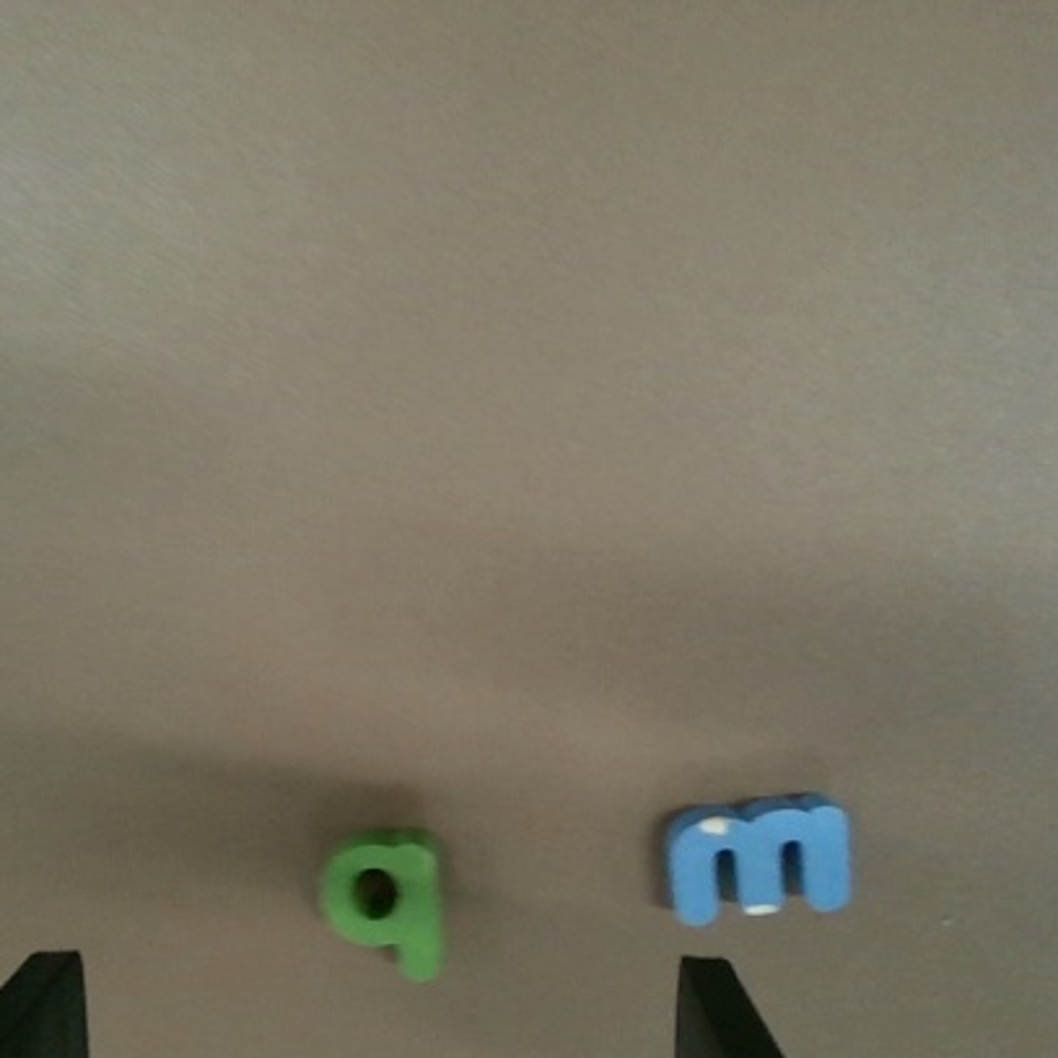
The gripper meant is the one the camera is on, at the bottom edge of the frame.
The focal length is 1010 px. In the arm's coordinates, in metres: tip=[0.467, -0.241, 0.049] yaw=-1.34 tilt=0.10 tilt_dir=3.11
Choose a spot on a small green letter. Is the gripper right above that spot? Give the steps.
Small green letter: pixel (390, 895)
Spot straight below the gripper: (400, 887)
Gap right in the picture: about -0.003 m
Gap up in the picture: about -0.005 m
Picture right, in the arm's axes = (cos(yaw), sin(yaw)) = (cos(-1.34), sin(-1.34)) = (0.229, -0.973)
Picture up, in the arm's axes = (-sin(yaw), cos(yaw)) = (0.973, 0.229)
Move = gap right * picture right + gap up * picture up = -0.003 * (0.229, -0.973) + (-0.005) * (0.973, 0.229) = (-0.006, 0.002) m
Goal = tip + move = (0.467, -0.241) + (-0.006, 0.002) = (0.461, -0.239) m
Distance to move = sqrt((-0.006)^2 + 0.002^2) = 0.006 m
Lined up (within 0.02 m)? 0.006 < 0.02, so yes
